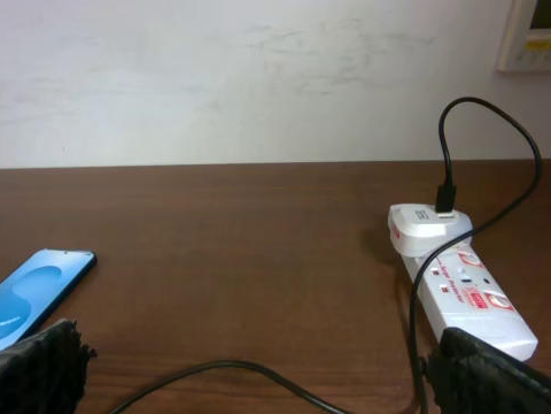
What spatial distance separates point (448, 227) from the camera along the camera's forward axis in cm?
34.9

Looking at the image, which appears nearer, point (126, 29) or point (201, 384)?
point (201, 384)

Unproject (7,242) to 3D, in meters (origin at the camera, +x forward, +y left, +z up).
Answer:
(0.434, 0.324, -0.042)

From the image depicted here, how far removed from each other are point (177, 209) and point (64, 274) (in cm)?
16.6

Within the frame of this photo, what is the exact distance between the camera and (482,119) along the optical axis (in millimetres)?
603

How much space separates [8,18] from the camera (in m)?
0.517

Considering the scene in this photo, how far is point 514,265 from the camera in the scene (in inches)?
15.31

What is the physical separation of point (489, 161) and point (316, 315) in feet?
1.526

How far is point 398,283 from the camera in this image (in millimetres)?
365

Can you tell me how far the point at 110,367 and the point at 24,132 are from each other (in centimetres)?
49.7

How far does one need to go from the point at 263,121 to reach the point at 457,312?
1.335 ft

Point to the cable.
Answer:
(239, 365)

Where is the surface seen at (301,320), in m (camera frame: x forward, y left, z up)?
(0.326, -0.022, -0.098)

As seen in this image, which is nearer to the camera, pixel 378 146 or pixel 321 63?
pixel 321 63

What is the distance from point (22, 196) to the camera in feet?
1.773

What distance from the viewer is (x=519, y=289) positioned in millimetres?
356

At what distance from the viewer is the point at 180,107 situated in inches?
23.03

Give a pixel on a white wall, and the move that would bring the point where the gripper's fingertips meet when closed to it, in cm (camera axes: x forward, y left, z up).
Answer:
(240, 79), offset (47.1, 5.0, 22.8)

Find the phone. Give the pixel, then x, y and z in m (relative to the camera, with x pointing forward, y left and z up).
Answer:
[6, 313], at (0.321, 0.241, -0.095)

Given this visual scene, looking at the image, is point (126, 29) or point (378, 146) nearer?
point (126, 29)

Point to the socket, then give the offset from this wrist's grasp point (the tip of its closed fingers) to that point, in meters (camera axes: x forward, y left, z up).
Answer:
(462,286), offset (0.225, -0.161, -0.033)
